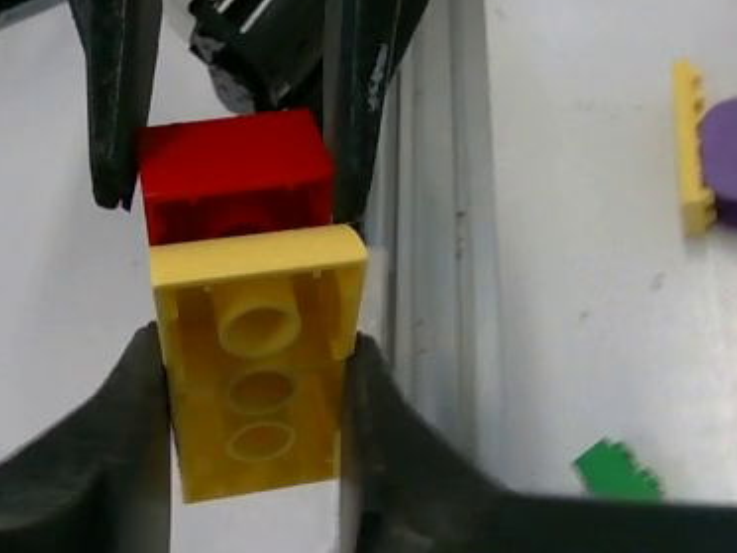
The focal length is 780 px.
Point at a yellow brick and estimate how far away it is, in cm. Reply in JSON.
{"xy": [258, 312], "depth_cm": 11.5}
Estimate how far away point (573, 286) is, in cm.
42.3
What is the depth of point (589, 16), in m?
0.52
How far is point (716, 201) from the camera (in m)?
0.39
